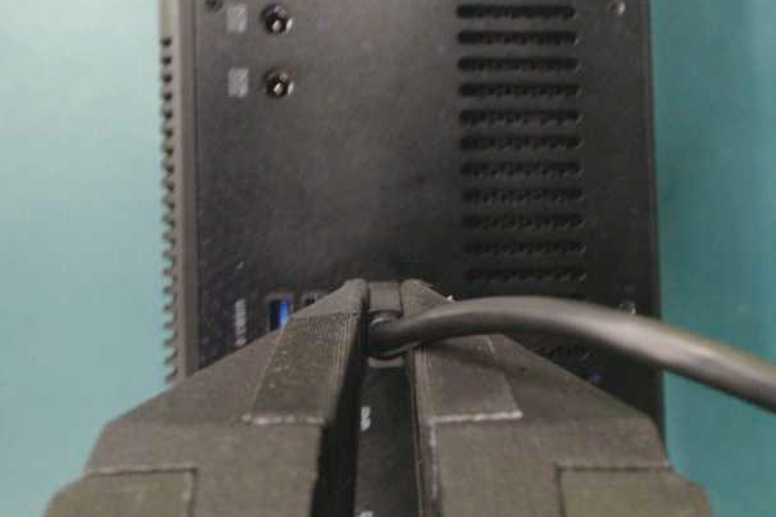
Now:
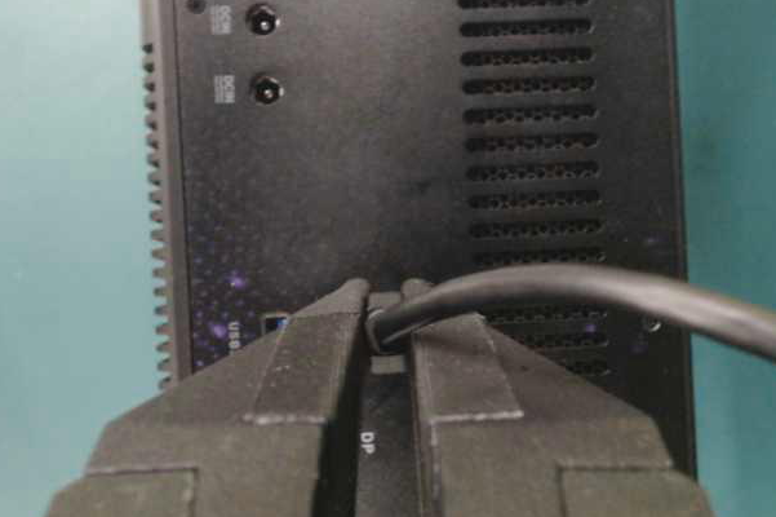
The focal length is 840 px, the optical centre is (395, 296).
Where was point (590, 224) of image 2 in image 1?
[572, 219]
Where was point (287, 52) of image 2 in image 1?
[297, 50]
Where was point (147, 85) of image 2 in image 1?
[164, 77]
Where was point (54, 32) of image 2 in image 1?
[48, 28]
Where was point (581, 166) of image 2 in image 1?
[565, 166]
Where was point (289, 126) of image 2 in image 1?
[298, 119]
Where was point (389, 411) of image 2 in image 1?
[386, 387]
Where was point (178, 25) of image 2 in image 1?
[197, 20]
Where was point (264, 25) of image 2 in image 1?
[276, 25]
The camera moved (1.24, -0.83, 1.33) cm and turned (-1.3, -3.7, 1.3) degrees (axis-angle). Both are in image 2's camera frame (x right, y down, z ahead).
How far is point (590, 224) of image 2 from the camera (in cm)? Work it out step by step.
Same point in image 1: (572, 219)
Lens distortion: small
With the camera's turn undone = (572, 219) rotated by (1.3, 3.7, -1.3) degrees = (628, 194)
Parallax in x = 628 - 590 = 38 px
Pixels from centre = 628 - 395 = 233 px
Depth = (focal length * move right - pixels from centre * move ahead) / parallax = (840 * 1.24 - 233 * 1.33) / 38 = (1041.6 - 309.89) / 38 = 731.71 / 38 = 19.3 cm
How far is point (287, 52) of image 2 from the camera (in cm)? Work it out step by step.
Same point in image 1: (297, 50)
Lens distortion: small
With the camera's turn undone = (297, 50) rotated by (1.3, 3.7, -1.3) degrees = (345, 32)
Parallax in x = 345 - 287 = 58 px
Pixels from centre = 345 - 395 = -50 px
Depth = (focal length * move right - pixels from centre * move ahead) / parallax = (840 * 1.24 - (-50) * 1.33) / 58 = (1041.6 - (-66.5)) / 58 = 1108.1 / 58 = 19.1 cm
